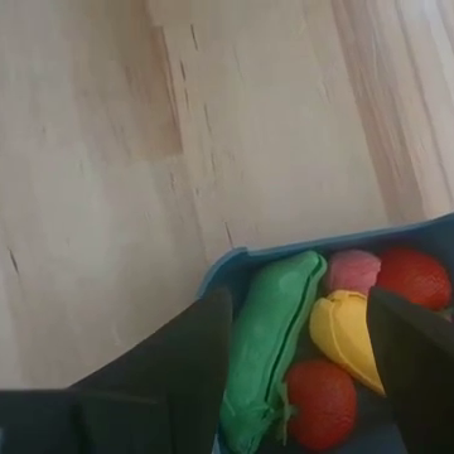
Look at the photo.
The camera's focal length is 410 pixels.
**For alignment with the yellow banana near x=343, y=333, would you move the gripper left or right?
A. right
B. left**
A

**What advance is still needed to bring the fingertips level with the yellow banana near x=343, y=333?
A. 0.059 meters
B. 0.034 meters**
A

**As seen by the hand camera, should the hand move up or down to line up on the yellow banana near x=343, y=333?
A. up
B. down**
B

